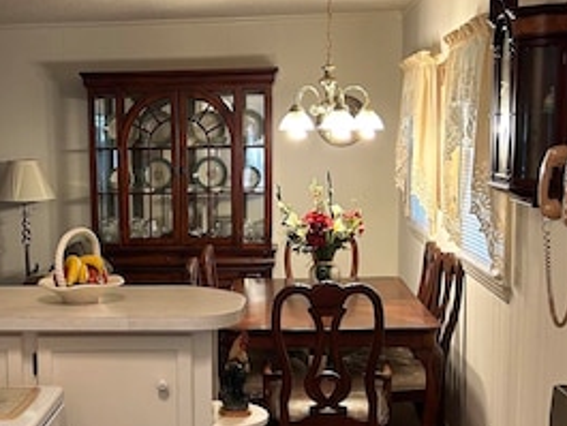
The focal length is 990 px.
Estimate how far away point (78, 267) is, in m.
2.977
